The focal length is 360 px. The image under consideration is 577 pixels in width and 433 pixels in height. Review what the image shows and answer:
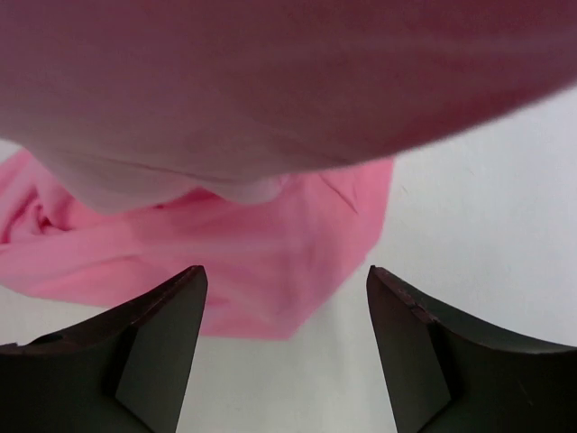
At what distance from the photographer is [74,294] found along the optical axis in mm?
272

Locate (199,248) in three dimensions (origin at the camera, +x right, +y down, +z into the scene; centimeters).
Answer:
(-6.5, 2.5, 26.9)

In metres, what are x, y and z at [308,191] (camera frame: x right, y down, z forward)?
(0.018, -0.018, 0.279)

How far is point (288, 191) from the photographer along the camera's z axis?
277 mm

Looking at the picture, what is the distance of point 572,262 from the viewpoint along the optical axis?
0.30m

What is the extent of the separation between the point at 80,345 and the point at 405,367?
0.08m

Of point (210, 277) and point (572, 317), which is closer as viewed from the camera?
point (210, 277)

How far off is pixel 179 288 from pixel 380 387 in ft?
0.79

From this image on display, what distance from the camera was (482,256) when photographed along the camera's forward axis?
29.2 centimetres

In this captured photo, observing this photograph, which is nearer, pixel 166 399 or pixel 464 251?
pixel 166 399

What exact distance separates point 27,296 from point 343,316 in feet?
0.82

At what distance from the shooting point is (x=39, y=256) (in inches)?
10.45

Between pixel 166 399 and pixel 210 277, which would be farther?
pixel 210 277

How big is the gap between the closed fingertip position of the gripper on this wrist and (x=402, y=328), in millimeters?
59

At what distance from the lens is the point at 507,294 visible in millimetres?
295

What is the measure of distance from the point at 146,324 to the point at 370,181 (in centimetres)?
22.7

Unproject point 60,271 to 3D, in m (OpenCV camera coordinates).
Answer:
(-0.170, 0.043, 0.267)

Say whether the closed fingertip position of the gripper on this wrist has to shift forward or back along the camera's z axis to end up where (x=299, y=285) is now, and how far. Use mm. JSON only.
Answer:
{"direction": "forward", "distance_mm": 128}

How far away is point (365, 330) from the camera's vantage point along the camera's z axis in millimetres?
289

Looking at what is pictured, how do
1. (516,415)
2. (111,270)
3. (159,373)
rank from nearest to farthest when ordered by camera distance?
(516,415) < (159,373) < (111,270)

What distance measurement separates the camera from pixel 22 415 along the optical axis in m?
0.05

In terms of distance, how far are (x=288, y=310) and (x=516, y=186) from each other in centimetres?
21.3

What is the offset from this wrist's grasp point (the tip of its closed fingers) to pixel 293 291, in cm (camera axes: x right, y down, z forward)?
(0.6, 3.9, 12.8)

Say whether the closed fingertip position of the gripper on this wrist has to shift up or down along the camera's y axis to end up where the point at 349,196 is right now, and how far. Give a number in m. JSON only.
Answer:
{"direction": "up", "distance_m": 0.036}

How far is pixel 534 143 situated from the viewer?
0.951 feet

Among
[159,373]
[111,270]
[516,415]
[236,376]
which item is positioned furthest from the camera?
[236,376]

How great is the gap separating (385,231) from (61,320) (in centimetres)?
26.6
